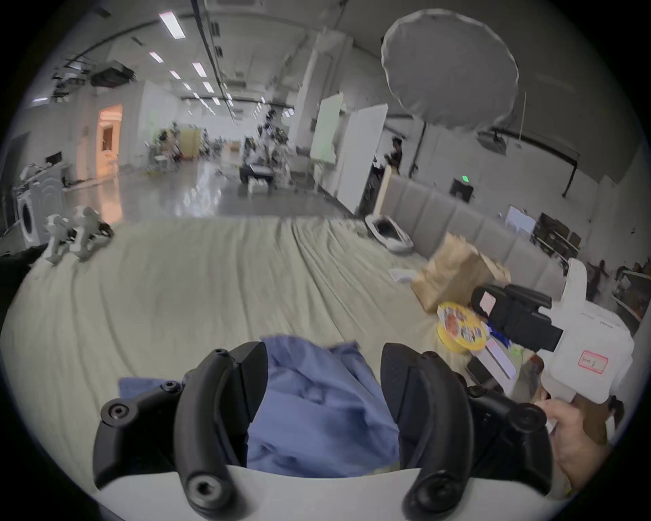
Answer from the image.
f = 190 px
How far does the point at <462, 166> lie from the point of view of this shot? In meters, please. Reply in plain English. -> The camera sees the point at <462, 166> at a depth of 4.85m.
Please estimate how far the point at <421, 302> lies from the point at <188, 191>. In meters, please. Reply in plain English. -> A string stretched from the point at <421, 302> to the point at <188, 191> would measure 3.59m.
How far back is the point at <448, 156> relative to the point at <192, 296>, as seen by the camera? In meters, please. Reply in plain English. -> The point at <448, 156> is farther from the camera than the point at <192, 296> by 4.87m.
Please report how much more distance separates the camera from the point at <267, 101> than from the point at <188, 191>. In meters, please. Reply in plain English. -> Along the optical axis, the point at <267, 101> is offset behind the point at <188, 191> by 2.08m.
Quick one: depth of the point at <404, 396>? In meters, please. Reply in plain English. -> Relative to the camera, the point at <404, 396> sits at a depth of 0.07m.
